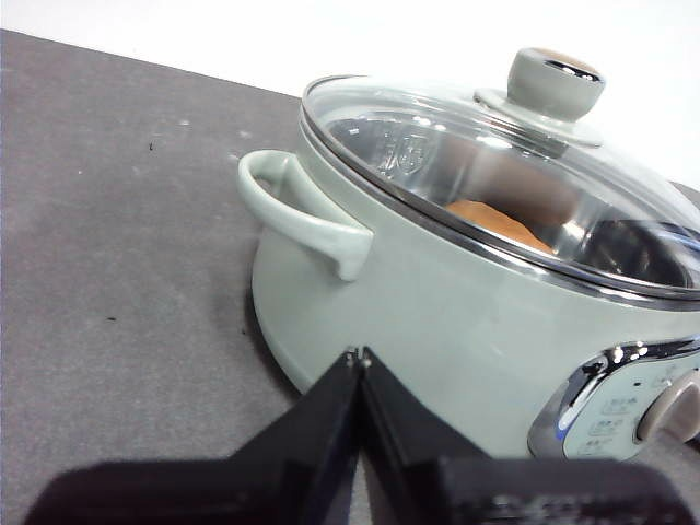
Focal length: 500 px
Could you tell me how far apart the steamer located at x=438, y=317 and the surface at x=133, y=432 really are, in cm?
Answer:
about 15.3 centimeters
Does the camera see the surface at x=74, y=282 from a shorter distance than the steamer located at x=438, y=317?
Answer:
no
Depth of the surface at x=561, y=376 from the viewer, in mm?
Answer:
about 203 millimeters
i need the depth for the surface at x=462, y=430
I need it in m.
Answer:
about 0.219 meters
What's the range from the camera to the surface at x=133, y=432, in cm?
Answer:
about 23.5 centimeters
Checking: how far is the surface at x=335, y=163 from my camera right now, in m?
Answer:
about 0.213 meters
